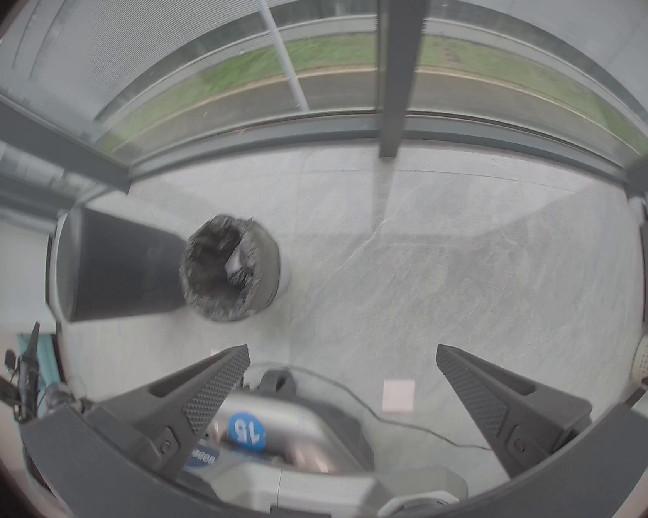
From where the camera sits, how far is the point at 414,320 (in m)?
0.538

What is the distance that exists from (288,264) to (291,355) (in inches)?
11.54

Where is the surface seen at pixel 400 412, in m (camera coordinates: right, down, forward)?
(0.229, 0.485, 0.510)

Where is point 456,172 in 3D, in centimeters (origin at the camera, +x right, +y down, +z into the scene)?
(43.6, -28.3, 54.3)

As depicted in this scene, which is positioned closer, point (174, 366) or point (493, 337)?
point (493, 337)

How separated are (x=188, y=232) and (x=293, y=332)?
586 millimetres

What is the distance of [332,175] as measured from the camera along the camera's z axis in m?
0.631

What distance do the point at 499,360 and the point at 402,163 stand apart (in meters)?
0.719

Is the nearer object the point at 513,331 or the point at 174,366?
the point at 513,331

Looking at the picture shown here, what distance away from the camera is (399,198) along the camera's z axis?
58.2 centimetres

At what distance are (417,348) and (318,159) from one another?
0.689m

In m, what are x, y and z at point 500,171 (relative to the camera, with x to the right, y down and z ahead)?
(0.612, -0.301, 0.504)

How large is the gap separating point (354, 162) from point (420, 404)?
0.808 m

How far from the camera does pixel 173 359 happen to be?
704mm

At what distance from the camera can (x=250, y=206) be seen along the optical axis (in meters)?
0.684

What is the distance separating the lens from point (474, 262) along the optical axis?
51.2 centimetres

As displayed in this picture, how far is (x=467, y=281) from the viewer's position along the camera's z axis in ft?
1.680

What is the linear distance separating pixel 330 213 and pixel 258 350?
1.690 ft

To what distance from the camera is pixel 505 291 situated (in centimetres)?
47.6

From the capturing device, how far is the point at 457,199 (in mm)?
539
